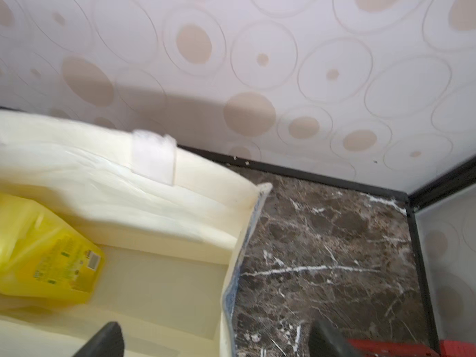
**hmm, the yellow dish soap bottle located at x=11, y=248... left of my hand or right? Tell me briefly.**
The answer is left.

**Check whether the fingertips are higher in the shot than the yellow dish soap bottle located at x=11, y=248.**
No.

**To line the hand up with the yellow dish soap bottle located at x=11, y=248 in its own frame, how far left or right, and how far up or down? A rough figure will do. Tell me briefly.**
You'd move 20 cm to the left and 5 cm down.

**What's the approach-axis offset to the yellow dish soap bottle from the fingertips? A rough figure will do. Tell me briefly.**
It's 11 cm.

